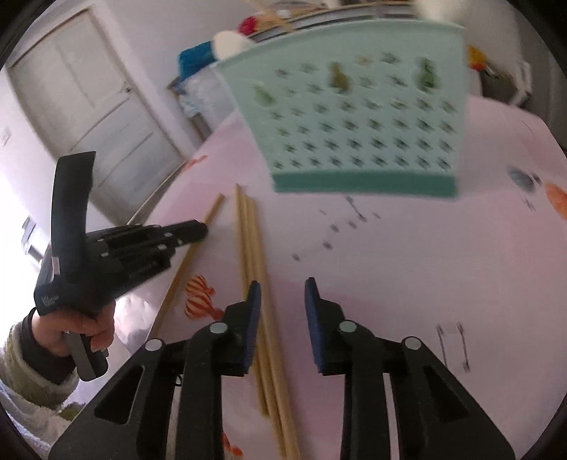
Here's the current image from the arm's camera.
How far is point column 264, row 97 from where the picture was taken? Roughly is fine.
It's roughly 14 cm from the lens.
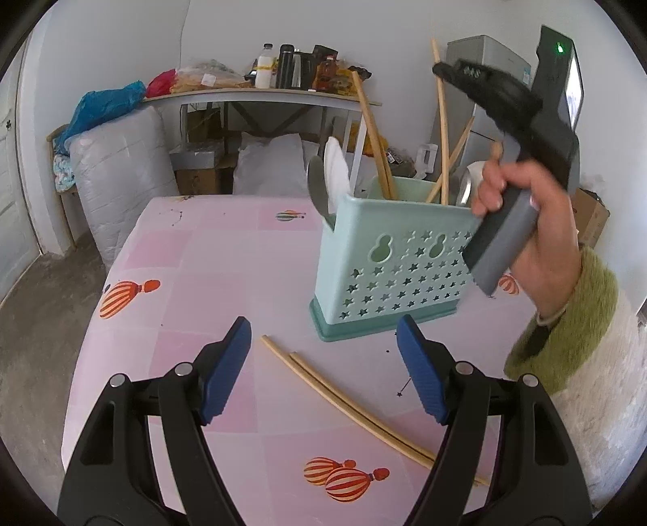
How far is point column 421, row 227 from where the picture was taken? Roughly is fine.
It's roughly 18 cm from the lens.
